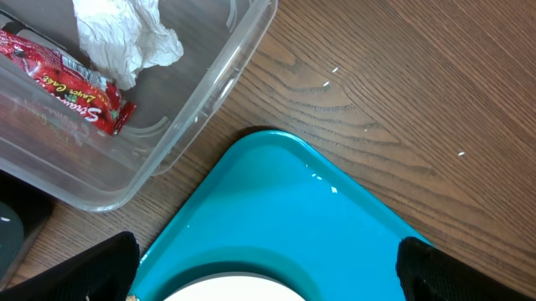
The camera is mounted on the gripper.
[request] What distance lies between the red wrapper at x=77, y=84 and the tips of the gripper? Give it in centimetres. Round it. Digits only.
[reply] 18
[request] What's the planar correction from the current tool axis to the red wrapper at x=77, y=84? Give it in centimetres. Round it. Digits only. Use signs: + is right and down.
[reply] [-13, -3]
